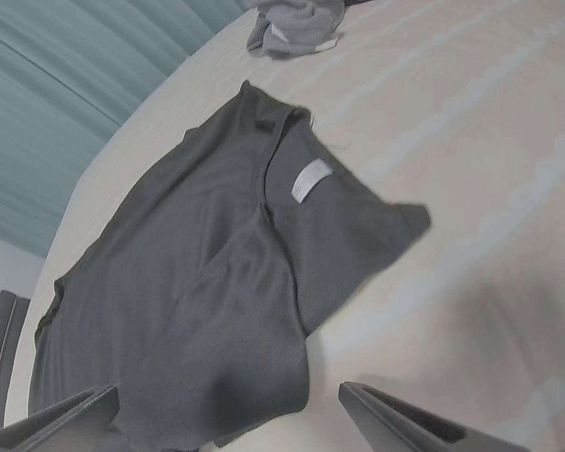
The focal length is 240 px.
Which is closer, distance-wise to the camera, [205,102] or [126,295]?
[126,295]

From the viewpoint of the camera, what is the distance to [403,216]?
13.2 centimetres

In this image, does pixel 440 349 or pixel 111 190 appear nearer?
pixel 440 349

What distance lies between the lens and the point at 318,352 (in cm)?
11.4

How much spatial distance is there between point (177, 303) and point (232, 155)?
15.5 centimetres

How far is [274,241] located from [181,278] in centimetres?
8.6

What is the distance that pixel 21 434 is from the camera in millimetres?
23

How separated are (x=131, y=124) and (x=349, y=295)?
1.015 metres

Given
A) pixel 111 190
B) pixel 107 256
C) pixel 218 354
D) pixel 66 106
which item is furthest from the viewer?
pixel 66 106

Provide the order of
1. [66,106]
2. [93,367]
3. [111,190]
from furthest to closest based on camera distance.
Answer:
[66,106], [111,190], [93,367]

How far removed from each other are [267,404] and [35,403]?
45.6cm

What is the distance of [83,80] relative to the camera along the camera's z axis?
39.55 inches

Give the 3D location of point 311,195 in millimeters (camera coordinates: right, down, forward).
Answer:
(20, -21, 169)

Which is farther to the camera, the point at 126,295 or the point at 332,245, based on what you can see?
the point at 126,295

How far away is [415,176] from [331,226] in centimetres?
6.0

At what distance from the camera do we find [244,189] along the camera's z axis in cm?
20.5

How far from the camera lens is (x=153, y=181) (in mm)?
290

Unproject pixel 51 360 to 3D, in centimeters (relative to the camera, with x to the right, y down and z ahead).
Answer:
(-36.9, 21.1, 24.0)

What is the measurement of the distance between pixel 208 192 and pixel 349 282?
0.518 feet

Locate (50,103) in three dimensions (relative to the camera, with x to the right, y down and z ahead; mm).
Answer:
(-1298, -821, 979)

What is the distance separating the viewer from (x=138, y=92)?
1.202 metres

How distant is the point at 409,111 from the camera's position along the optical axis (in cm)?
17.2

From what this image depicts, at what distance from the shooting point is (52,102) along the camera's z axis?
0.980m
